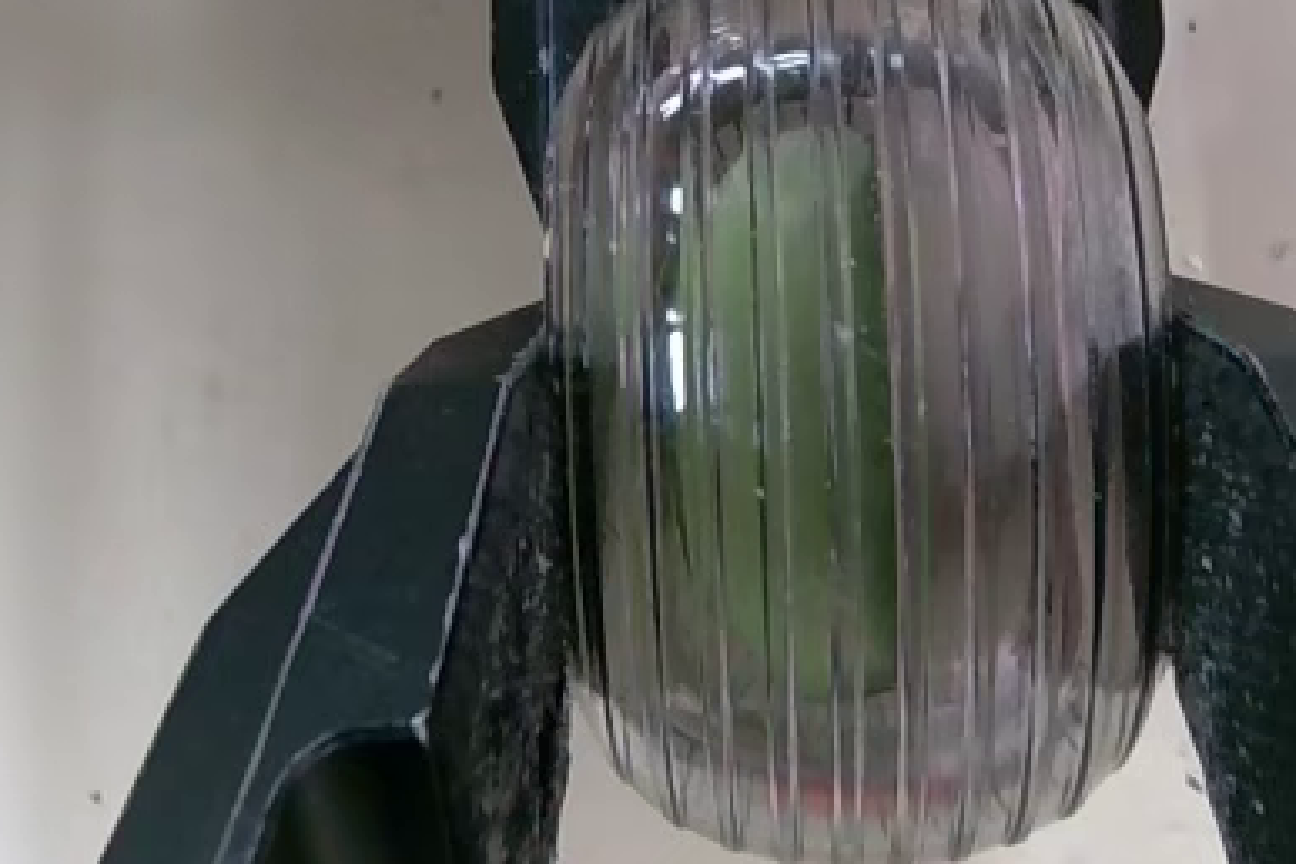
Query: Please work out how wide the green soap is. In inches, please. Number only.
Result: 0.5
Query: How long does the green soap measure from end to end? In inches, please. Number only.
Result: 1.3
